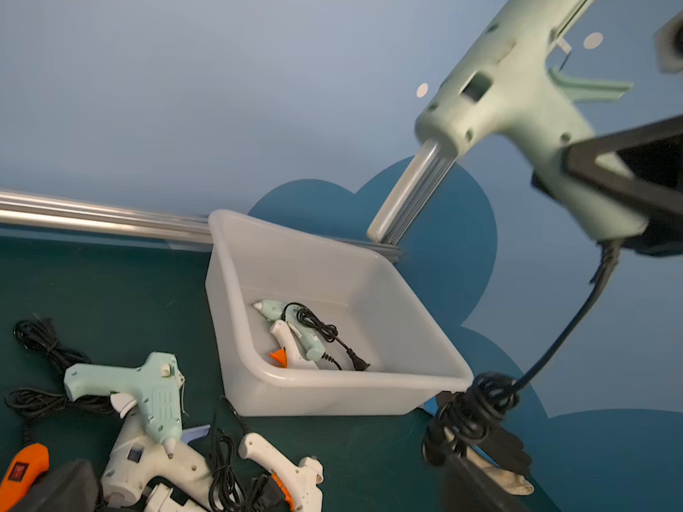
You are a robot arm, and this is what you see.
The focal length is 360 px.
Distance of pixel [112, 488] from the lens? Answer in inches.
Maybe 10.5 inches.
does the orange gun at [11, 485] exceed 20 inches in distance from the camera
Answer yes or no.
No.
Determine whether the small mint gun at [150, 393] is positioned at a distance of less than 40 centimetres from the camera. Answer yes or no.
Yes.
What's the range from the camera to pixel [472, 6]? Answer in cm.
The depth is 62.7 centimetres.
